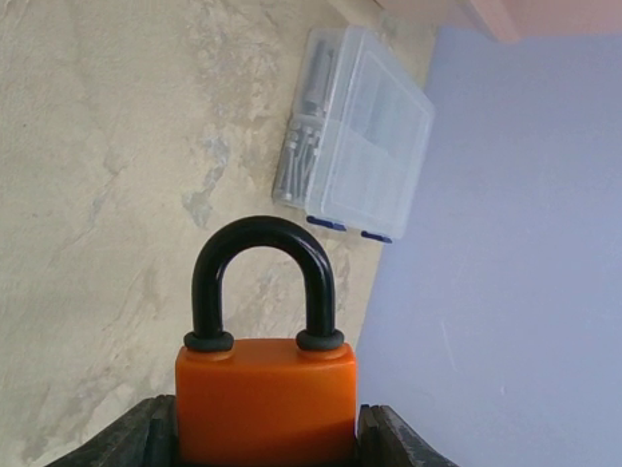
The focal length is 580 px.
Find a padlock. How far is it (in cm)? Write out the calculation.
Position in the image: (265, 460)
Endpoints: (175, 372), (356, 372)
Size in pixels = 356 - 175 = 181 px
Real size ~ 4.0 cm
Distance = focal length * real size / size in pixels = 580 * 4.0 / 181 = 12.8 cm
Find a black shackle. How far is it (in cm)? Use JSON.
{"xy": [250, 233], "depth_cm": 12.3}
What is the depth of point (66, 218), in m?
0.28
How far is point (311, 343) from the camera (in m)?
0.13
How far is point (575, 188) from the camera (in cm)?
63.1
